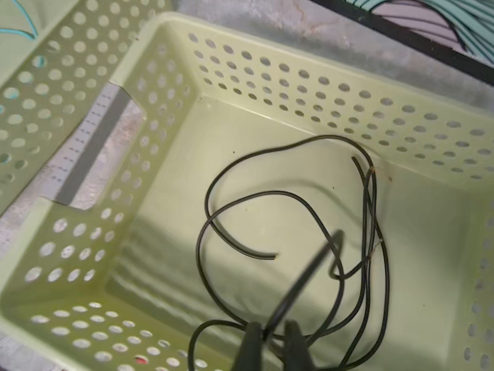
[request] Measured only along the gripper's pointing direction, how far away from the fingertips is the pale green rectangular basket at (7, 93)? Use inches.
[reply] It's 6.0 inches.
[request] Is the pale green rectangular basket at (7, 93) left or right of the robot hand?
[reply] Pretty sure it's left.
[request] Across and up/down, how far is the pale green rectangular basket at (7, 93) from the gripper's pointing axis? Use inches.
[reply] Go 7.9 inches to the left and 1.9 inches up.
